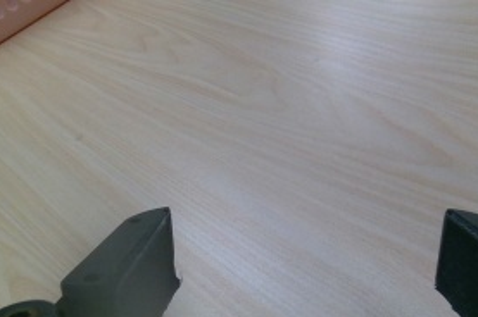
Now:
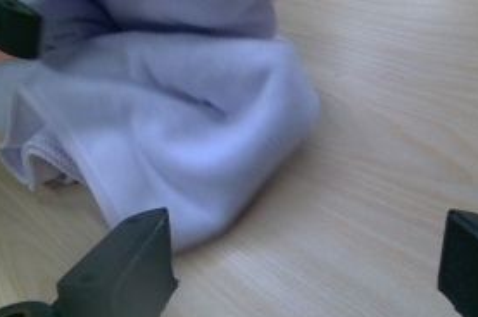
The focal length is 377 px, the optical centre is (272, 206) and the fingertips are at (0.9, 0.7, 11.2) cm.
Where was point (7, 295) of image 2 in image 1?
out of view
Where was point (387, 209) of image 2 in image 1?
[367, 194]
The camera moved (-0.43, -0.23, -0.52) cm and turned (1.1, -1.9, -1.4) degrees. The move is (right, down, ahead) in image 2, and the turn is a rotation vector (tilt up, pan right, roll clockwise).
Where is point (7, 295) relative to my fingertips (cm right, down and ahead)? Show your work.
Match in image 1: out of view, so can't triangulate
Estimated depth ≈ 19.8 cm
Right of the camera ≈ -14.1 cm
Down from the camera ≈ 4.8 cm
Offset = (right, down, depth) - fingertips = (-14.1, 4.8, 19.8) - (0.9, 0.7, 11.2) = (-15.0, 4.1, 8.6) cm
Would closing now pinch that exact spot? no
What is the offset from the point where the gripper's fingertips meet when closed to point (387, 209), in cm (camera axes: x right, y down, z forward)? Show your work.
Match in image 1: (367, 194)
Lens distortion: small
Corrected for the turn = (367, 194) rotated by (-1.1, 1.9, 1.4) degrees = (381, 204)
Disparity in x = 381 - 387 = -6 px, too small to triangulate
Estimated depth ≈ 17.8 cm
Right of the camera = (x - centre x) * depth / focal length = (387 - 272) * 17.8 / 377 = 5.4 cm
Down from the camera = (y - centre y) * depth / focal length = (209 - 206) * 17.8 / 377 = 0.1 cm
Offset = (right, down, depth) - fingertips = (5.4, 0.1, 17.8) - (0.9, 0.7, 11.2) = (4.5, -0.6, 6.6) cm
Would closing now pinch that exact spot? no
